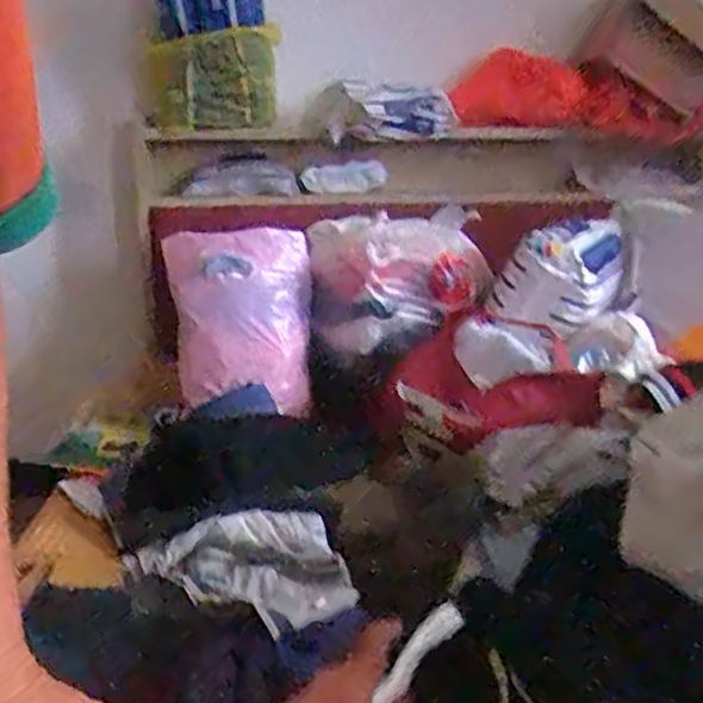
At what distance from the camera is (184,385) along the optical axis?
111.5cm

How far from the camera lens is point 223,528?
25.53 inches

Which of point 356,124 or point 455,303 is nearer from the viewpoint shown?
point 455,303

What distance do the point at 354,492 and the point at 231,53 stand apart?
1072 mm

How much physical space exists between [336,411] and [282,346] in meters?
0.126

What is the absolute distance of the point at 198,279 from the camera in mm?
1110

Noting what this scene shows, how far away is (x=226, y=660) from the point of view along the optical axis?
599 mm

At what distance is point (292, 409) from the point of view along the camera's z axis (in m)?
1.066

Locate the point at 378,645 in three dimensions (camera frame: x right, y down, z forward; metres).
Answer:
(0.021, 0.230, 0.581)

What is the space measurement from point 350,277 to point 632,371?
16.51 inches

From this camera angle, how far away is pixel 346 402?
105.8cm

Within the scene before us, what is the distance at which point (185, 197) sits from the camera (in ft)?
5.493

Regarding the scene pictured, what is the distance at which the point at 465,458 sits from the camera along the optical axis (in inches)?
35.49

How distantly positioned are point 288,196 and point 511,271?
72.2cm

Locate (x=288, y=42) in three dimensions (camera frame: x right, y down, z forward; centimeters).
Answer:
(-13.9, -68.5, 164.4)

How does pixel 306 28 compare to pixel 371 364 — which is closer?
pixel 371 364

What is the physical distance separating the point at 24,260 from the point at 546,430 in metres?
0.826

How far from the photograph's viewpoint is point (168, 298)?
3.771 feet

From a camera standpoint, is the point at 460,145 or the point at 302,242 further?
the point at 460,145

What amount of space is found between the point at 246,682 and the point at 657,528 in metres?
0.395

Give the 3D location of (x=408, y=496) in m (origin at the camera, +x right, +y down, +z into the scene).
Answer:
(0.072, 0.185, 0.946)

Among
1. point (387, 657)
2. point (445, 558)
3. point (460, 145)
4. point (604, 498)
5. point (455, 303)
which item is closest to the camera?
point (387, 657)

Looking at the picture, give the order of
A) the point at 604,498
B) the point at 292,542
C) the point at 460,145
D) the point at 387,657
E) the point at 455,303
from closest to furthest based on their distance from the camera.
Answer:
the point at 387,657 < the point at 292,542 < the point at 604,498 < the point at 455,303 < the point at 460,145
